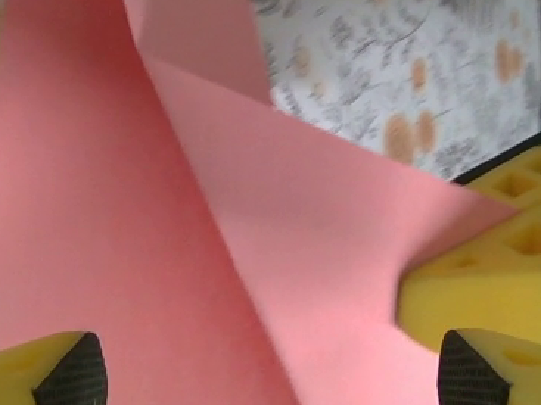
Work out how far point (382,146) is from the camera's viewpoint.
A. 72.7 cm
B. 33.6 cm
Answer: B
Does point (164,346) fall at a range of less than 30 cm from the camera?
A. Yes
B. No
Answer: A
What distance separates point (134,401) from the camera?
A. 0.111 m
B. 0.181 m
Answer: B
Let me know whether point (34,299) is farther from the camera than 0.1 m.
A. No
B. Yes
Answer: B
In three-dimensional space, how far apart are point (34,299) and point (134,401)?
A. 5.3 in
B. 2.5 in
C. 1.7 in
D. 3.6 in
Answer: C
